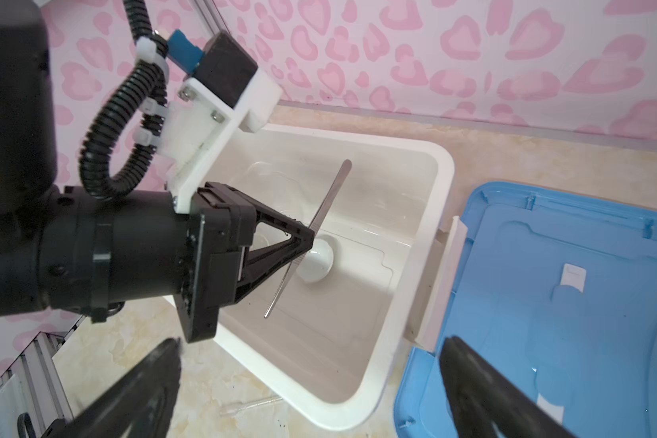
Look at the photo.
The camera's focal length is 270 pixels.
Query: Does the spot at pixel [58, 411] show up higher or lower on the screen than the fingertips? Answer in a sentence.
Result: The spot at pixel [58, 411] is lower in the photo.
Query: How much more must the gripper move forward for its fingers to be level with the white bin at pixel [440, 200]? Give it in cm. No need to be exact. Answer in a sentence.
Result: For the fingertips to be even with the white bin at pixel [440, 200], the arm must advance 14 cm.
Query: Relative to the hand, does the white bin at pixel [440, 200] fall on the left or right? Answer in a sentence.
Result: With respect to the fingers, the white bin at pixel [440, 200] is located on the right.
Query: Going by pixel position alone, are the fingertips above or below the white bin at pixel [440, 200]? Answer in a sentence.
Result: In the picture, the fingertips are below the white bin at pixel [440, 200].
